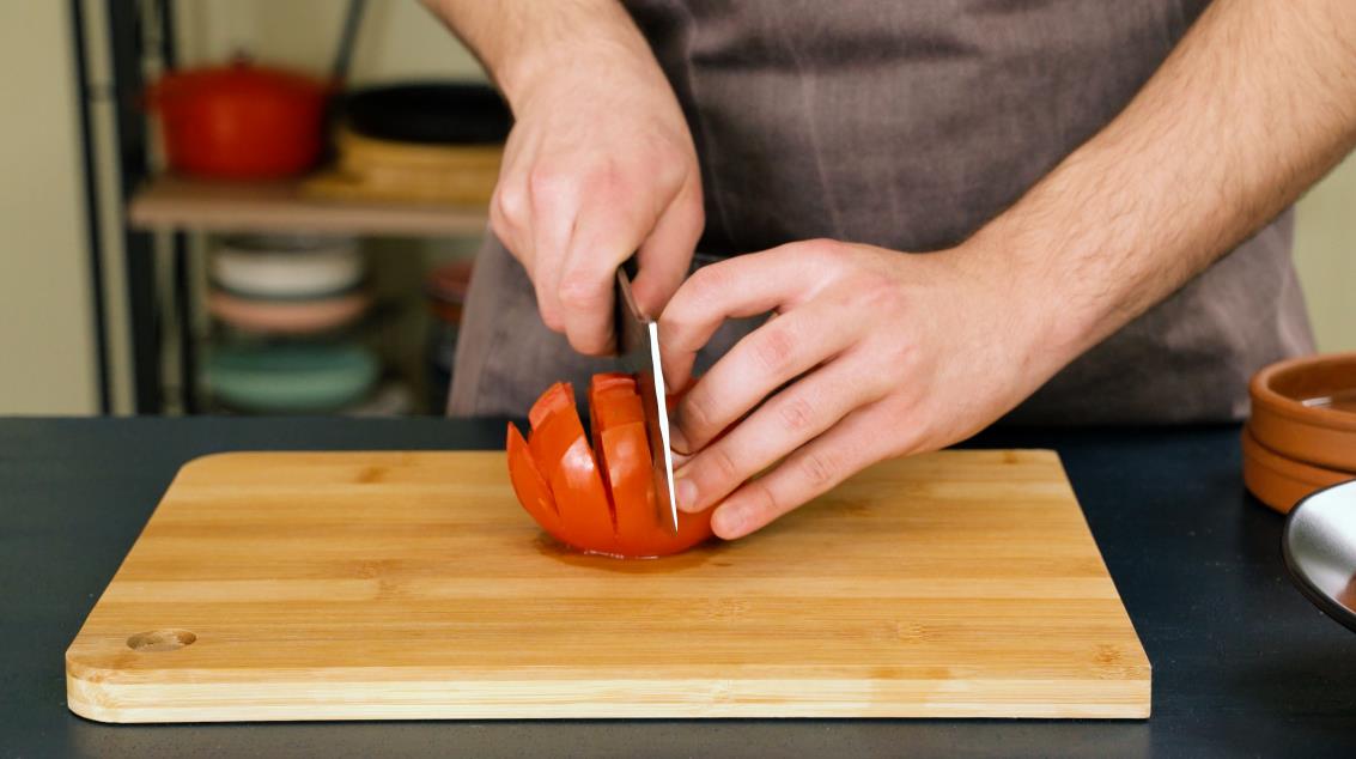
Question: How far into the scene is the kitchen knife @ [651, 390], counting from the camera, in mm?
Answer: About 961 mm.

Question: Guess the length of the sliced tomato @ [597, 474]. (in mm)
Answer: About 77 mm.

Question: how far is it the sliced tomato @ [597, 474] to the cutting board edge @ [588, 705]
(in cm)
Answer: About 11.1 cm.

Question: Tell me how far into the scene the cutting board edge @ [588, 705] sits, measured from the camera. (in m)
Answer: About 0.913 m.

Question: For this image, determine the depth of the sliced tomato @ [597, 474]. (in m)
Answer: About 0.989 m.

